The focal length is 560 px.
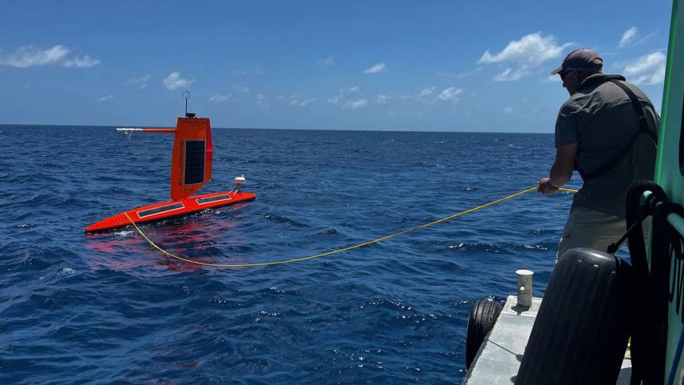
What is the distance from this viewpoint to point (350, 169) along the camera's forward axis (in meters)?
33.1

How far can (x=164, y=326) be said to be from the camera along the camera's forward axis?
24.5 ft

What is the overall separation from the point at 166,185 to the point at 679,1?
23210mm

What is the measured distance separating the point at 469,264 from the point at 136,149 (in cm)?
4925

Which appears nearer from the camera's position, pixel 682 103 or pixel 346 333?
pixel 682 103

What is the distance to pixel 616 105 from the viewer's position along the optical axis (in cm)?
356

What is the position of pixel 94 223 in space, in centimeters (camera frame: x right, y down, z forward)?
(-620, 78, 1424)

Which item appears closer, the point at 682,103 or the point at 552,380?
the point at 682,103

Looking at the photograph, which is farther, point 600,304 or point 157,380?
point 157,380

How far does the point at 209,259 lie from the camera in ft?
36.0

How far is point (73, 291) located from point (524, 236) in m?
9.46

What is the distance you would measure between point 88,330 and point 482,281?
597 centimetres

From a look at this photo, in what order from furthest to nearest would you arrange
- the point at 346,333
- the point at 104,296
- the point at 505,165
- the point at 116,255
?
1. the point at 505,165
2. the point at 116,255
3. the point at 104,296
4. the point at 346,333

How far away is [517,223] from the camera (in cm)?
1487

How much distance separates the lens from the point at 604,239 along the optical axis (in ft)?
12.6

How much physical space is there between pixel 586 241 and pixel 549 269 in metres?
6.56

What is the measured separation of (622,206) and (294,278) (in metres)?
6.54

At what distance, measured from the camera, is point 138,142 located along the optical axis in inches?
2832

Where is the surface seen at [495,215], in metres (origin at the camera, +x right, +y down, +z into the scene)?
(4.45, 0.68, 16.28)

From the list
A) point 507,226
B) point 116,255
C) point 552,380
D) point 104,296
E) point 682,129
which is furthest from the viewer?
point 507,226

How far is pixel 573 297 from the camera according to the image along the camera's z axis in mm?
2482

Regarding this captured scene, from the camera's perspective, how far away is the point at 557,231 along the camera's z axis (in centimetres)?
1362

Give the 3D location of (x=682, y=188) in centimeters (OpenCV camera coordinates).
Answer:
(130, -2, 214)
